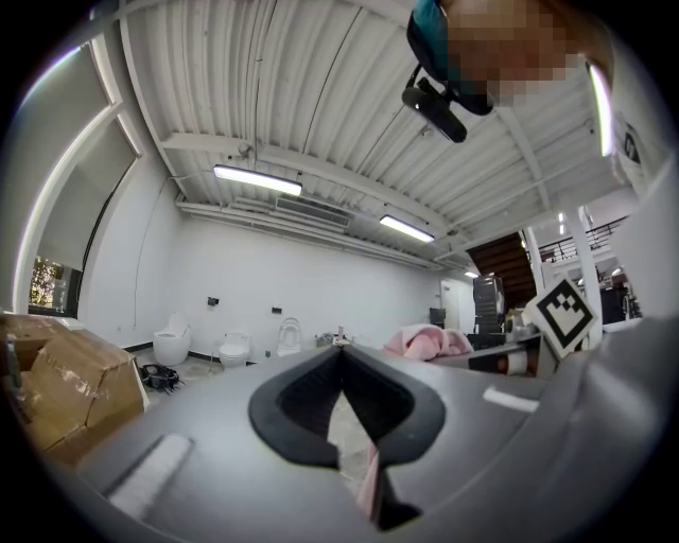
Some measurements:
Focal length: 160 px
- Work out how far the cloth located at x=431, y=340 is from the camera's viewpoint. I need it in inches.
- It's 6in away.
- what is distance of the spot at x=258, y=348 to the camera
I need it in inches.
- The camera is 92in from the spot at x=258, y=348.
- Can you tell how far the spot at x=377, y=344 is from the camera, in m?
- The spot at x=377, y=344 sits about 3.21m away.
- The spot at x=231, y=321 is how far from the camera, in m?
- The depth is 2.27m.
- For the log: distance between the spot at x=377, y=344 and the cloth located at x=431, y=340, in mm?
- Close to 3477mm.
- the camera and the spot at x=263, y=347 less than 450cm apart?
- yes
